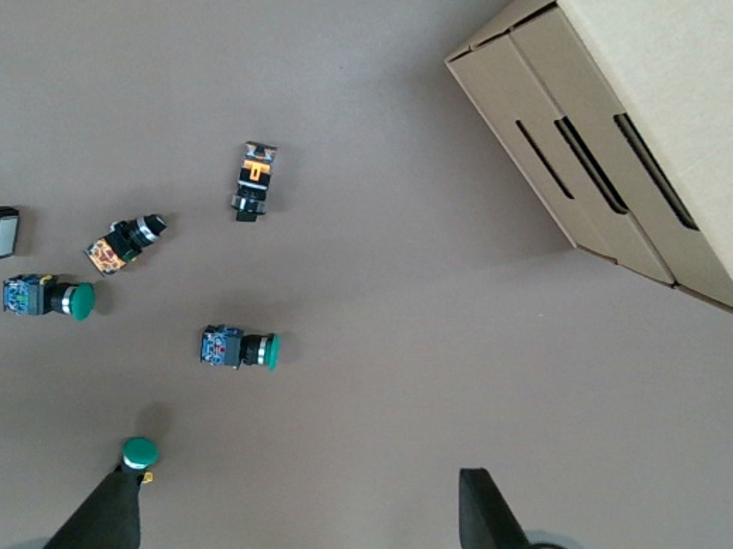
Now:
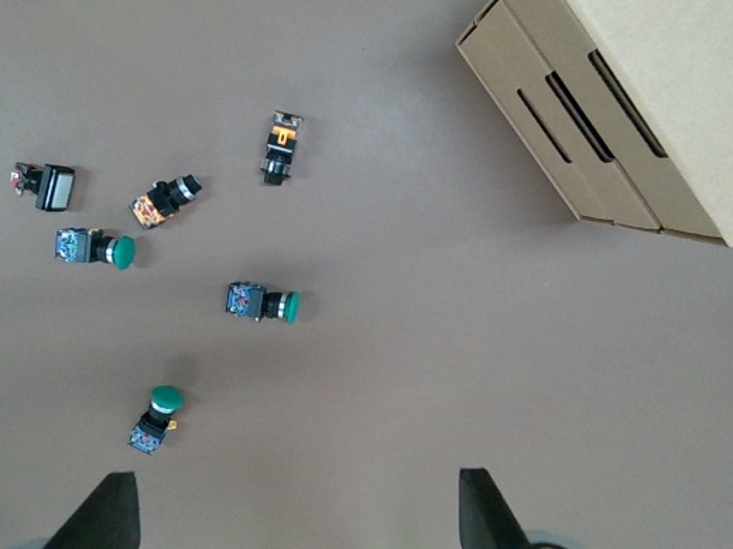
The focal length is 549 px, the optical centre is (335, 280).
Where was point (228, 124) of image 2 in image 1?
[192, 155]
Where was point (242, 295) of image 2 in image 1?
[217, 343]
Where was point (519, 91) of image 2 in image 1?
[518, 121]
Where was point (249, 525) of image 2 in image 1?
out of view
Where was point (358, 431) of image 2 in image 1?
[346, 471]
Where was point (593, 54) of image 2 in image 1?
[621, 116]
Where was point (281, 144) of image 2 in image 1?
[254, 180]
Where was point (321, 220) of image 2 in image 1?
[300, 257]
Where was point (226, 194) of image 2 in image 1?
[194, 231]
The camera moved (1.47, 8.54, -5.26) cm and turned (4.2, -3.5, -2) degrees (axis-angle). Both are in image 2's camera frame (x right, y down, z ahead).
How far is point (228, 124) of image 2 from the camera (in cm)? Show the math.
In image 1: (192, 155)
Lens distortion: small
With the camera's turn undone = (192, 155) rotated by (-4.2, 3.5, 2) degrees = (233, 194)
Disparity in y = 194 - 124 = 70 px
Pixels from centre = 194 - 280 = -86 px
Depth = (focal length * move down - pixels from centre * move ahead) / disparity = (549 * 8.54 - (-86) * (-5.26)) / 70 = (4688.46 - 452.36) / 70 = 4236.1 / 70 = 60.5 cm
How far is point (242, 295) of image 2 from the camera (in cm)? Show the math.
In image 1: (217, 343)
Lens distortion: small
With the camera's turn undone = (217, 343) rotated by (-4.2, 3.5, 2) degrees = (248, 380)
Disparity in y = 380 - 295 = 85 px
Pixels from centre = 380 - 280 = 100 px
Depth = (focal length * move down - pixels from centre * move ahead) / disparity = (549 * 8.54 - 100 * (-5.26)) / 85 = (4688.46 - (-526)) / 85 = 5214.46 / 85 = 61.3 cm
